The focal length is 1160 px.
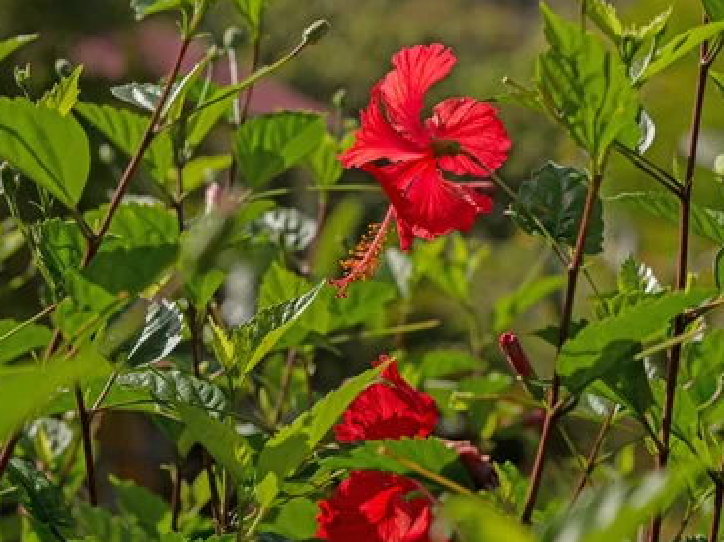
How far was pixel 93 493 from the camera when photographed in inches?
26.2

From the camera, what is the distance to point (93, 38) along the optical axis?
22.9 ft

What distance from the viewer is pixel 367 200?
8.41 meters

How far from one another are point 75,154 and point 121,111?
217 mm

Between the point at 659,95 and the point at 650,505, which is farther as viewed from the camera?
the point at 659,95

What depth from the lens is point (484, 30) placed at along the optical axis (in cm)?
1785

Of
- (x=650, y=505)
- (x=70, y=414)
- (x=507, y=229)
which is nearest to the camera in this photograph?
(x=650, y=505)

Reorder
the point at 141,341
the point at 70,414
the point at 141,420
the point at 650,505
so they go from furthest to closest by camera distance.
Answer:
the point at 141,420 → the point at 70,414 → the point at 141,341 → the point at 650,505

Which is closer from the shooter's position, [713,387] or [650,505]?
[650,505]

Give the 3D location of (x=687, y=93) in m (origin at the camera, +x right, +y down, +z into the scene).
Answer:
(1.47, -0.80, 5.23)

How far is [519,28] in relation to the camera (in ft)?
62.2

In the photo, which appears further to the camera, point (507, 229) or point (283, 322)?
point (507, 229)

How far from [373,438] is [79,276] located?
26cm

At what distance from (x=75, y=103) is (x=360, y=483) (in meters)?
0.29

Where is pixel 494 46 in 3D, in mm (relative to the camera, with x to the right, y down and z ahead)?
(2030, -3455, 17731)

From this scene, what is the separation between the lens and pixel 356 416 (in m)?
0.73

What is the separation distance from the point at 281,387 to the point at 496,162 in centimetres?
38

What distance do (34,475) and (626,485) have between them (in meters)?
0.43

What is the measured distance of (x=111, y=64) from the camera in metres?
7.48

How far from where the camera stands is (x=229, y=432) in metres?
0.57

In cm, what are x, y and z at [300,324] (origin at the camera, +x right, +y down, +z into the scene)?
(-5, 4, 89)

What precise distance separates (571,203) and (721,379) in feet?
0.58

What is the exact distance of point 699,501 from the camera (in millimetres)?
733
